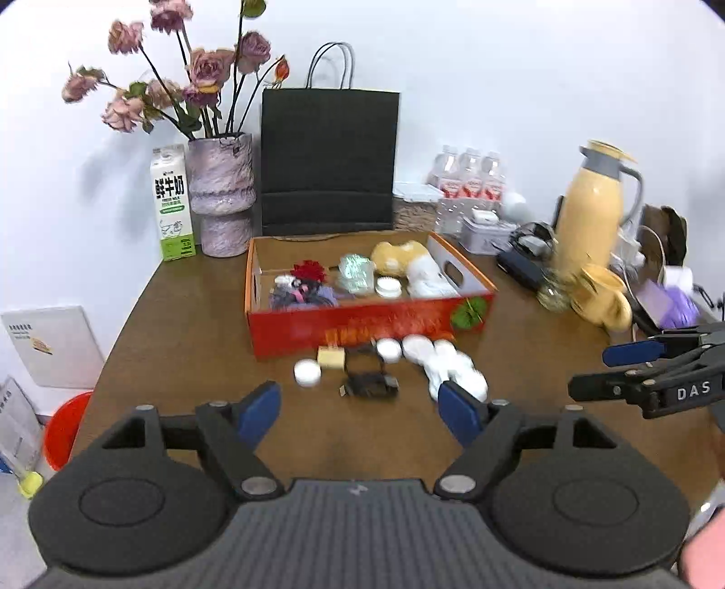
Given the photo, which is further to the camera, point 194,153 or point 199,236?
point 199,236

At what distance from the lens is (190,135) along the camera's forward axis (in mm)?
506

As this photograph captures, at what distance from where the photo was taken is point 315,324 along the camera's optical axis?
392 millimetres

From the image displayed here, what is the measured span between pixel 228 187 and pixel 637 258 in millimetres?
1118

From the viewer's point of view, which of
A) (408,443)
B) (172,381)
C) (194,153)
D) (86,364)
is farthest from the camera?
(86,364)

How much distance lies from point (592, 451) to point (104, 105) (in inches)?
35.30

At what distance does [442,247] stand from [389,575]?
58.2cm

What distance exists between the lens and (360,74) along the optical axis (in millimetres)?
593

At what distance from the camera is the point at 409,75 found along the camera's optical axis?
0.608 metres

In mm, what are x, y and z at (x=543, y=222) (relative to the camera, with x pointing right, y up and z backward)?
(533, 235, -863)

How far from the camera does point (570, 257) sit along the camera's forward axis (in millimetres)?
579

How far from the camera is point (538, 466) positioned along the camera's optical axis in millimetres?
60

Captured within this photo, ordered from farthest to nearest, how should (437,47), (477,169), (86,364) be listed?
(86,364)
(477,169)
(437,47)

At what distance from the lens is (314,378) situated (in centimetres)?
37.4

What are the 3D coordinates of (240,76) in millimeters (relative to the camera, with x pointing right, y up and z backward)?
(-202, 382, -452)

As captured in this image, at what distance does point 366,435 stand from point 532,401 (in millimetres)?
208

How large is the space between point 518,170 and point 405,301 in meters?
0.619

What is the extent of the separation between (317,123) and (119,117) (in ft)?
1.141

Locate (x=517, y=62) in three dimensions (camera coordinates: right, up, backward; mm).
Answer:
(386, 591, -607)

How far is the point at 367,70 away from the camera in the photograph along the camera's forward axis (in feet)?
1.939

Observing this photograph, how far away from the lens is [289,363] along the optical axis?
40.1 centimetres

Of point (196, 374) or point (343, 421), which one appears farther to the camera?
point (196, 374)

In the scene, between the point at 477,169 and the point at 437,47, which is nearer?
the point at 437,47
